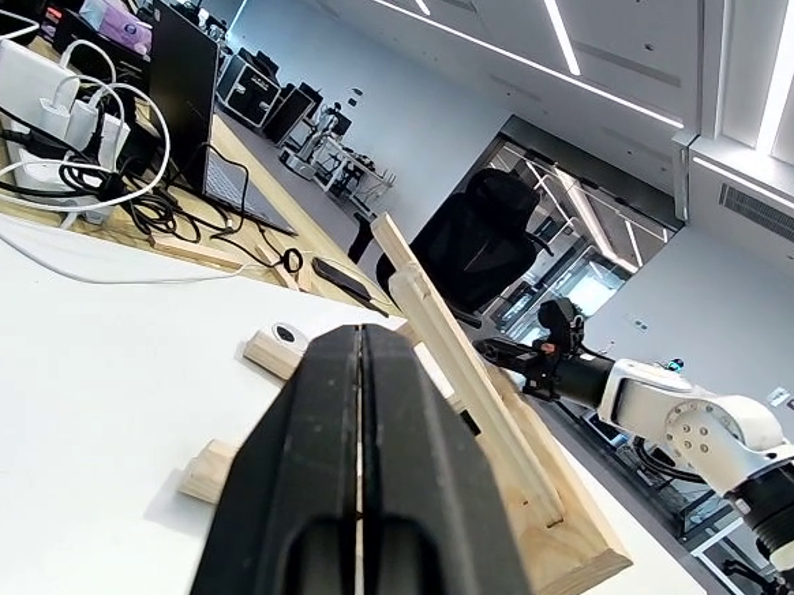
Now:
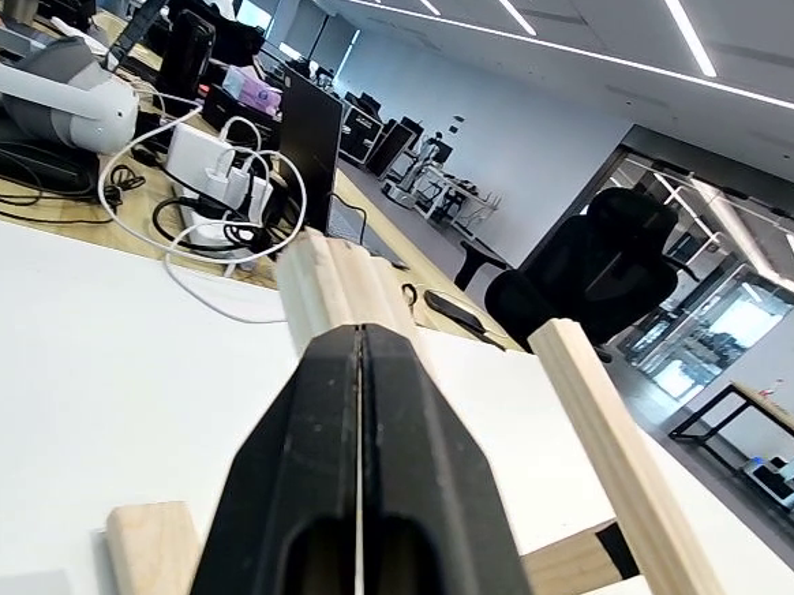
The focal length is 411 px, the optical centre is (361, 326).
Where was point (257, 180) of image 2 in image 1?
[109, 118]
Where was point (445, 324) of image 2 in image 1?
[331, 291]
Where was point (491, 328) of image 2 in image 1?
[377, 295]
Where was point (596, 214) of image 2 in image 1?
[473, 193]
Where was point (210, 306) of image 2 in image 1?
[38, 260]
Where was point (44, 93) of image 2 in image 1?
out of view
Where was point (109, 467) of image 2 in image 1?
out of view
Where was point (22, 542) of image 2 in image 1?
out of view
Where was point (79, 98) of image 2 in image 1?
out of view
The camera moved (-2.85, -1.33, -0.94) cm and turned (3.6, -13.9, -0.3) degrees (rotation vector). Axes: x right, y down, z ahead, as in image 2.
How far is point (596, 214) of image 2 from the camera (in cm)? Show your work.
In image 1: (473, 193)
Lens distortion: small
Corrected for the turn = (473, 193) rotated by (-3.6, 13.9, 0.3) degrees = (587, 210)
Shift in x = 587 - 596 = -9 px, too small to triangulate
Depth: about 140.8 cm
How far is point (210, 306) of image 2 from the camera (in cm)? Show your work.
In image 1: (38, 260)
Lens distortion: small
Corrected for the turn = (38, 260) rotated by (-3.6, 13.9, 0.3) degrees = (178, 292)
Shift in x = 178 - 210 = -32 px
Pixels from centre = 178 - 361 = -183 px
Depth = (focal length * move right - pixels from centre * move ahead) / shift = (411 * (-2.85) - (-183) * (-0.94)) / (-32) = (-1171.35 - 172.02) / (-32) = -1343.37 / (-32) = 42.0 cm
